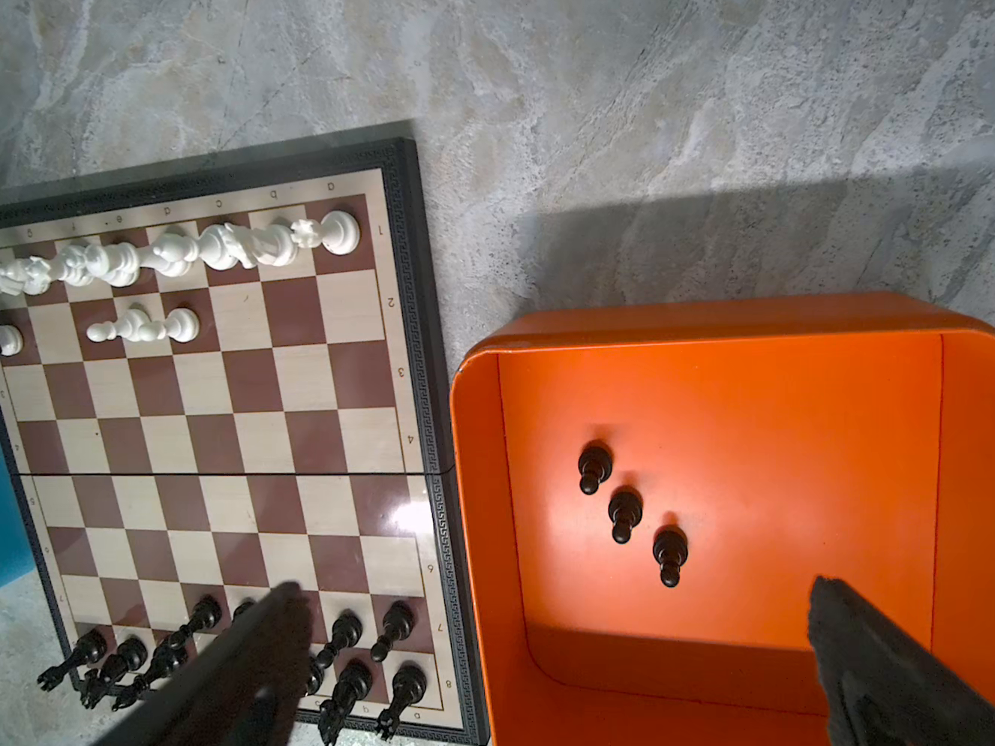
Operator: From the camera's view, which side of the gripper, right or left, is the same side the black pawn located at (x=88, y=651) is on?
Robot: Left
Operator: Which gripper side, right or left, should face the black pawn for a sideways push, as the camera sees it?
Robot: Left
